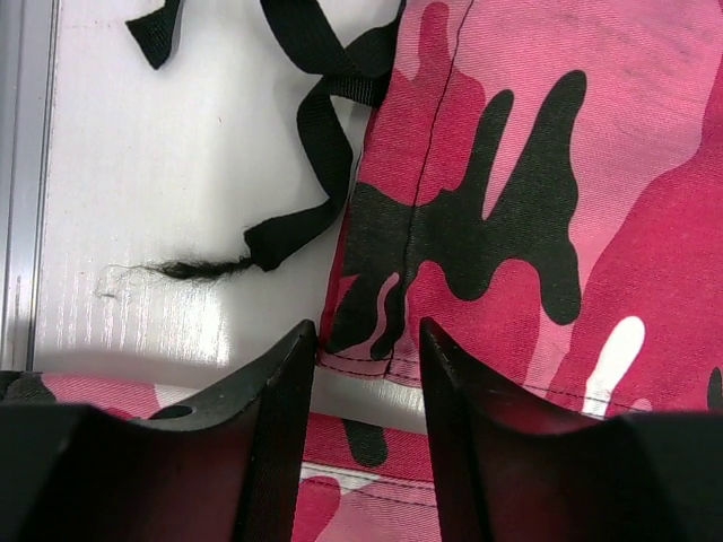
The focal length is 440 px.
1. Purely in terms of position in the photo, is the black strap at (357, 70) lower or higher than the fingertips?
higher
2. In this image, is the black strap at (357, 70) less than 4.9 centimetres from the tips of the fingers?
no
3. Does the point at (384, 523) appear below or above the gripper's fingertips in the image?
below
